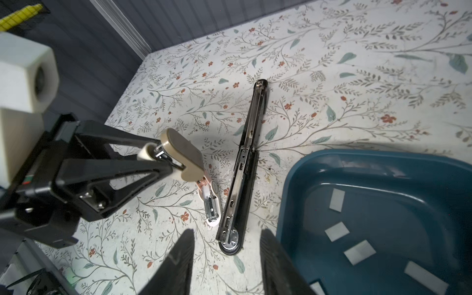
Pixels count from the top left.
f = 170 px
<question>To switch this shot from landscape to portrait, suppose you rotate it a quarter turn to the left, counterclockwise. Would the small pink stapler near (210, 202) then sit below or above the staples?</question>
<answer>Below.</answer>
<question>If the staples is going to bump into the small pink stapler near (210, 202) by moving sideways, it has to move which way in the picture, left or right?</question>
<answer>Left.</answer>
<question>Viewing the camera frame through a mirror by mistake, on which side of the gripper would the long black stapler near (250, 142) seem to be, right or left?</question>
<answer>Left.</answer>
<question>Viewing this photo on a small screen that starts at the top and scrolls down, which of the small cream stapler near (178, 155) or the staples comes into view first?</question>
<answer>The small cream stapler.</answer>
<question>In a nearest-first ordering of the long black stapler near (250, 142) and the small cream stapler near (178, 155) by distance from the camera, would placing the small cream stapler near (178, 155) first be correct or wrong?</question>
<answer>Correct.</answer>
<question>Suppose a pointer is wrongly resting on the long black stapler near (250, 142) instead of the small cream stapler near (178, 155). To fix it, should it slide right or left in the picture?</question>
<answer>Left.</answer>
